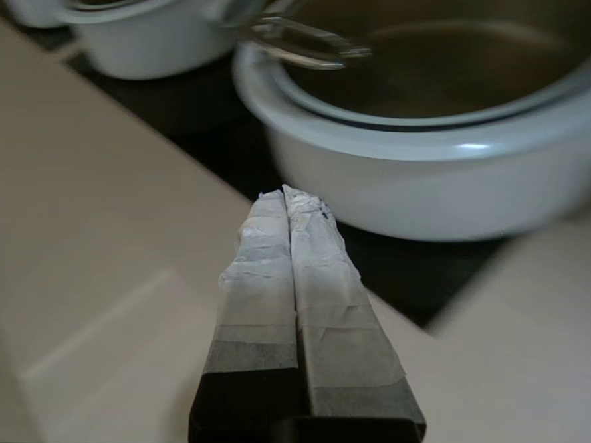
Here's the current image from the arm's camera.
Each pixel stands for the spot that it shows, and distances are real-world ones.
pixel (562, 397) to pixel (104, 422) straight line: 12.7 inches
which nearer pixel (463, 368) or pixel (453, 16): pixel (463, 368)
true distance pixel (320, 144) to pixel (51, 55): 28.0 inches
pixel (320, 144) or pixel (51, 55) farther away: pixel (51, 55)
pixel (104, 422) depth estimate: 12.4 inches
